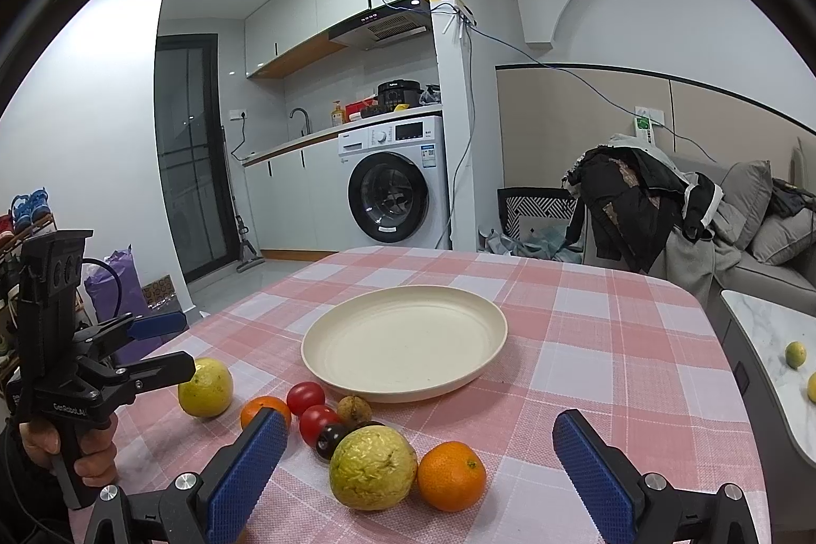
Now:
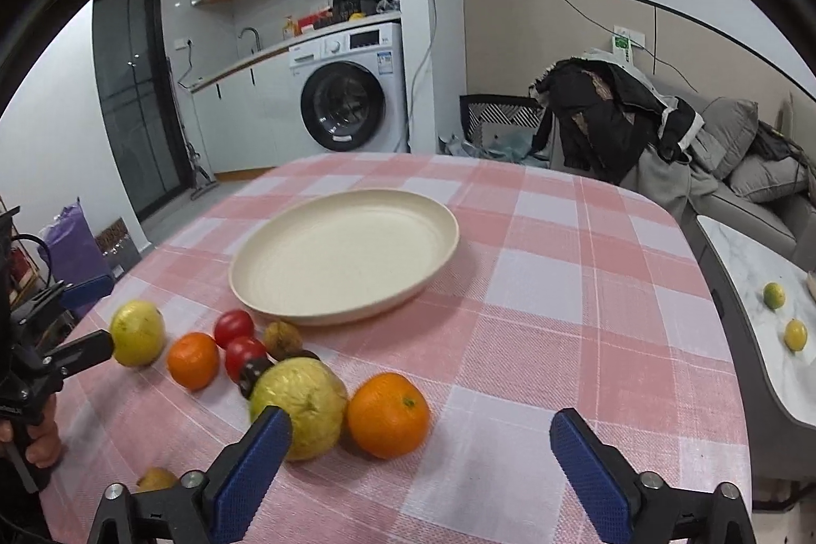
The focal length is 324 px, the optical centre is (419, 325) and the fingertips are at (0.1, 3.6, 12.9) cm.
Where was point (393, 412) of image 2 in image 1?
[459, 471]
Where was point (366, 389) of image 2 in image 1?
[436, 453]
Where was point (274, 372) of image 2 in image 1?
[358, 434]
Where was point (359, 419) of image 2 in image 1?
[429, 476]
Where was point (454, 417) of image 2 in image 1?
[504, 482]
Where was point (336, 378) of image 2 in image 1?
[409, 444]
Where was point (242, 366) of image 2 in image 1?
[322, 429]
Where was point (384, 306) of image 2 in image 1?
[443, 390]
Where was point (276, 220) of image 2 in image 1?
[341, 307]
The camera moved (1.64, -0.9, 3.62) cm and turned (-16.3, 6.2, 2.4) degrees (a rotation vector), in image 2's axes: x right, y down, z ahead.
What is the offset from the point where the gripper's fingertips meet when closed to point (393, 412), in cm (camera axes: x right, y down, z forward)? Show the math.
In image 1: (459, 471)
Lens distortion: too large to triangulate
Depth ~ 13.7 cm
Right of the camera = (x - centre x) * depth / focal length = (393 - 419) * 13.7 / 324 = -1.1 cm
Down from the camera = (y - centre y) * depth / focal length = (412 - 325) * 13.7 / 324 = 3.7 cm
Offset = (right, down, depth) - fingertips = (-1.1, 3.7, 13.7) - (0.1, 3.6, 12.9) = (-1.2, 0.1, 0.8) cm
Between the fingers? maybe
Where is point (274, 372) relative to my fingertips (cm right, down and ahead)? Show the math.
In image 1: (358, 434)
Lens distortion: too large to triangulate
Depth ~ 13.8 cm
Right of the camera ~ -6.7 cm
Down from the camera ~ 2.2 cm
Offset = (right, down, depth) - fingertips = (-6.7, 2.2, 13.8) - (0.1, 3.6, 12.9) = (-6.8, -1.4, 0.9) cm
Between the fingers? no
